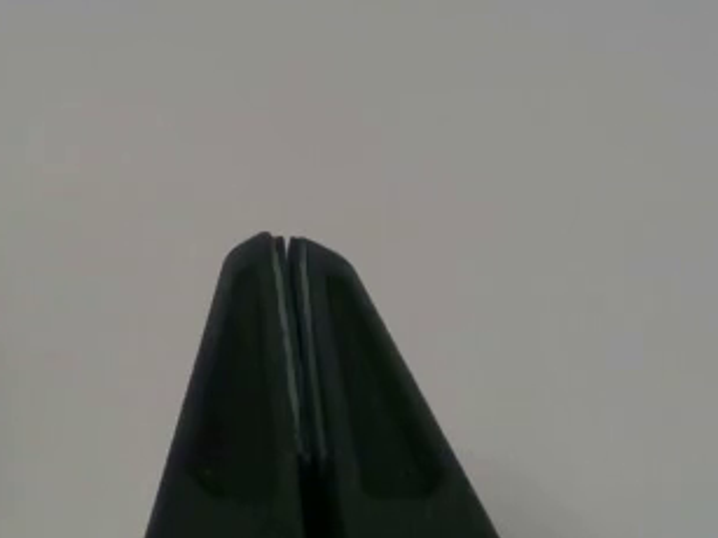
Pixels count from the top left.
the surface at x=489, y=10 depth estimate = 53.6 centimetres
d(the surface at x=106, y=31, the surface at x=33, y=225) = 17.2 centimetres
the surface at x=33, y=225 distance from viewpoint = 36.8 centimetres
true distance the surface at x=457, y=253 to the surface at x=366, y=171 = 7.0 centimetres
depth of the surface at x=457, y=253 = 39.1 centimetres
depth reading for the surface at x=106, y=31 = 47.8 centimetres
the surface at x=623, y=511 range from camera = 31.8 centimetres
